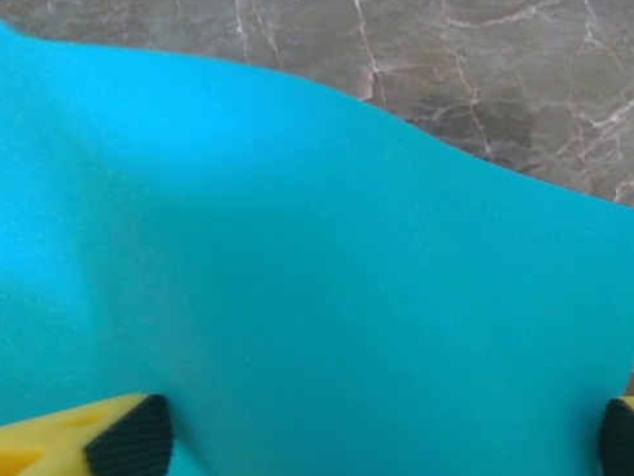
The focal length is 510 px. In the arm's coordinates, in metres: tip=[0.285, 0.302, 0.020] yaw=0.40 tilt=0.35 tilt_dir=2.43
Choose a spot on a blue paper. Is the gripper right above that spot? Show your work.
Blue paper: pixel (387, 328)
Where the gripper would land: (385, 416)
Gap right in the picture ≈ 0.001 m
Gap up in the picture ≈ 0.017 m
Picture right, in the arm's axes = (cos(yaw), sin(yaw)) = (cos(0.40), sin(0.40)) = (0.921, 0.389)
Picture up, in the arm's axes = (-sin(yaw), cos(yaw)) = (-0.389, 0.921)
Move = gap right * picture right + gap up * picture up = 0.001 * (0.921, 0.389) + 0.017 * (-0.389, 0.921) = (-0.006, 0.016) m
Goal = tip + move = (0.285, 0.302) + (-0.006, 0.016) = (0.279, 0.318) m
Distance to move = sqrt((-0.006)^2 + 0.016^2) = 0.017 m
Lined up (within 0.02 m)? 0.017 < 0.02, so yes
